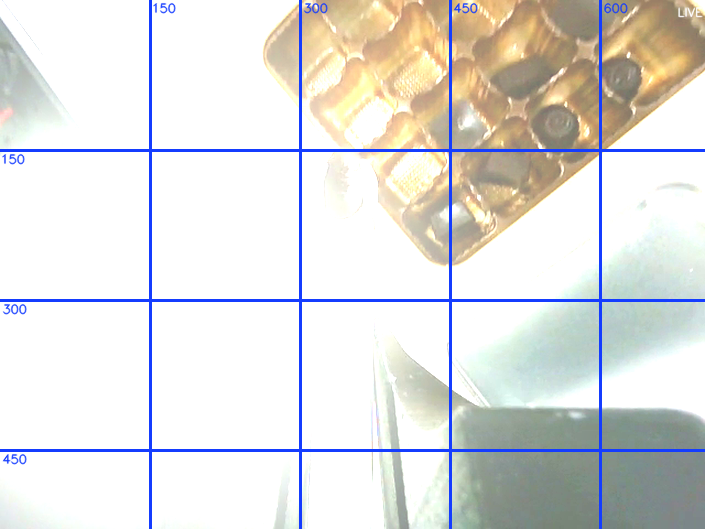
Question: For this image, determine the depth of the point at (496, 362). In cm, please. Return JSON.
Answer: {"answer_cm": 28.9}

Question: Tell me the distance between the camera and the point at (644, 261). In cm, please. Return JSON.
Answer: {"answer_cm": 26.5}

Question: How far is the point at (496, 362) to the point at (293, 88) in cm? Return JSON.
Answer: {"answer_cm": 21.8}

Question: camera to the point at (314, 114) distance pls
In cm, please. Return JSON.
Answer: {"answer_cm": 25.1}

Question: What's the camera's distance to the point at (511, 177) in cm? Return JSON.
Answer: {"answer_cm": 24.2}

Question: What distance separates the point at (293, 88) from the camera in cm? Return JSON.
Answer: {"answer_cm": 25.6}

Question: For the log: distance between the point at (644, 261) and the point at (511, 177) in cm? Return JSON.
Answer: {"answer_cm": 10.6}

